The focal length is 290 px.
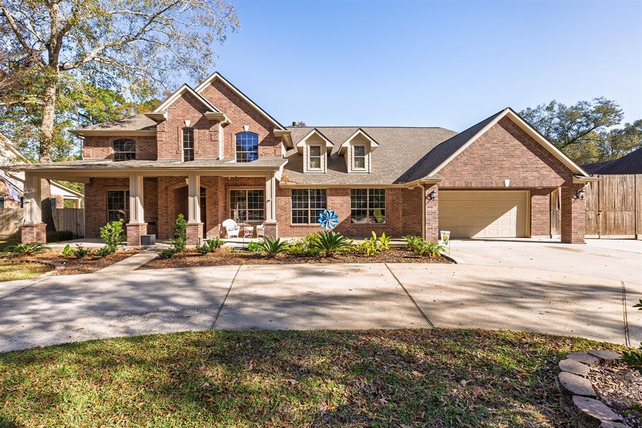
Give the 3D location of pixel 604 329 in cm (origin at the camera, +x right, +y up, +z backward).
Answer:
(422, -172, -439)

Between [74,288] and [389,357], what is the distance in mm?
7135

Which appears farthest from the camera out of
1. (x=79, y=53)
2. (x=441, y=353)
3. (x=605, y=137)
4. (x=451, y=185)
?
(x=605, y=137)

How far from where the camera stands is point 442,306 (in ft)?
17.8

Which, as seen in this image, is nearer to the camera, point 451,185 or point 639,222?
point 451,185

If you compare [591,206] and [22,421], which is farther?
[591,206]

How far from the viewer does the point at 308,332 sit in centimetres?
418

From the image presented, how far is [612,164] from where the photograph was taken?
2494cm

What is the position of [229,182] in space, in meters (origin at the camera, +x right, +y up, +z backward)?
(-5.02, 1.71, -16.20)

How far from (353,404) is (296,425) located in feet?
1.86

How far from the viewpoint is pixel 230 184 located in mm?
16219

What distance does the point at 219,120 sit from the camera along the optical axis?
1518 centimetres

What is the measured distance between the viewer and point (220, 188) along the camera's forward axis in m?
15.5

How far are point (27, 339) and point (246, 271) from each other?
473 centimetres

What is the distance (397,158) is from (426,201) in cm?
599

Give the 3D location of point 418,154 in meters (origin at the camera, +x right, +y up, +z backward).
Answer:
(6.20, 3.77, -18.72)

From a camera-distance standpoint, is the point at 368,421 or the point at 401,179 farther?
the point at 401,179

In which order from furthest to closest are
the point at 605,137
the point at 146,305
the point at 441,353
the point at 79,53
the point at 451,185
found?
the point at 605,137 > the point at 79,53 > the point at 451,185 > the point at 146,305 > the point at 441,353

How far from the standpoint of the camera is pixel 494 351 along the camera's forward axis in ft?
11.9

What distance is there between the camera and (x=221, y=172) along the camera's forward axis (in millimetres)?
13047

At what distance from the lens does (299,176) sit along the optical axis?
16656mm

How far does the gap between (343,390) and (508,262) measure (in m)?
9.05

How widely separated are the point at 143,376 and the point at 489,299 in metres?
5.91
